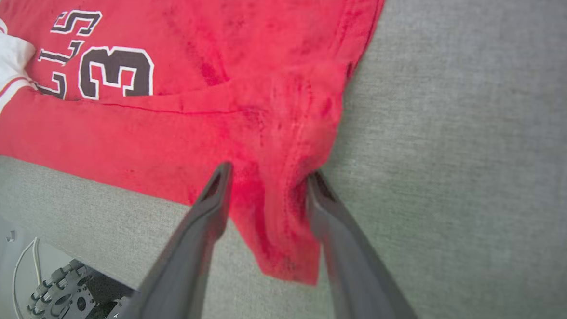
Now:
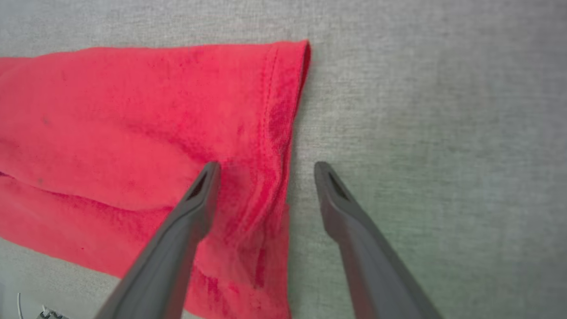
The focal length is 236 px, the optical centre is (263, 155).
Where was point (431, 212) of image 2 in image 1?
[494, 146]
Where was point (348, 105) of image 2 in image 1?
[420, 50]
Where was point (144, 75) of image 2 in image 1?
[230, 16]
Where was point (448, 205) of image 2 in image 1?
[510, 140]
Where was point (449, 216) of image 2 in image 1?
[511, 150]
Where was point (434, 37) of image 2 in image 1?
[497, 0]
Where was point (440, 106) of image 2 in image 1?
[504, 55]
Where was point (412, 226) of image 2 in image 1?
[476, 158]
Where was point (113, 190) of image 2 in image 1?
[183, 116]
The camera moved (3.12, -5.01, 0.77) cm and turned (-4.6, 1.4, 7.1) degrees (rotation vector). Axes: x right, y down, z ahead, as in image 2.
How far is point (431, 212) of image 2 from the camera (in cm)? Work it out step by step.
In image 1: (494, 146)
Lens distortion: too large to triangulate
Depth by eye: about 9.8 cm
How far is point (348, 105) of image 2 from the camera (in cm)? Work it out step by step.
In image 1: (420, 50)
Lens distortion: small
Without the rotation = (420, 50) rotated by (4.6, -1.4, -7.1) degrees = (403, 9)
Parallax in y = 9 - 105 = -96 px
Pixels from centre = 9 - 155 = -146 px
Depth = (focal length * move down - pixels from centre * move ahead) / parallax = (236 * (-5.01) - (-146) * 0.77) / (-96) = (-1182.36 - (-112.42)) / (-96) = -1069.94 / (-96) = 11.1 cm
